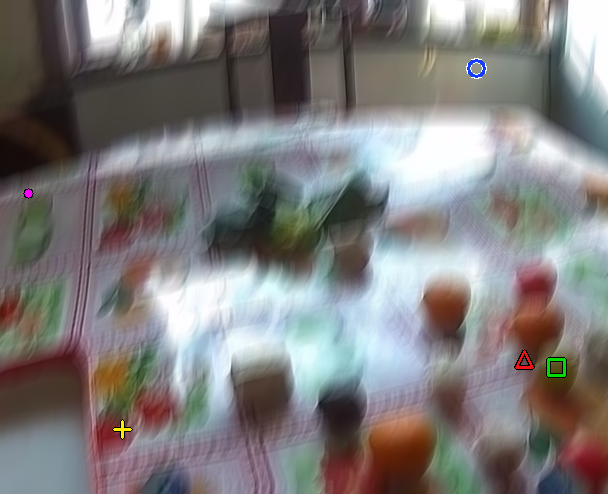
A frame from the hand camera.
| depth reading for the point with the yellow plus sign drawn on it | 280 millimeters |
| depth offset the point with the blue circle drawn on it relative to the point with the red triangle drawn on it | 1396 millimeters |
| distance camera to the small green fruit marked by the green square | 271 millimeters |
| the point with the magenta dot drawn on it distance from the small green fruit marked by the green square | 549 millimeters |
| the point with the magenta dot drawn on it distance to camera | 510 millimeters |
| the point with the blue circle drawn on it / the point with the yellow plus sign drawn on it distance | 1788 millimeters |
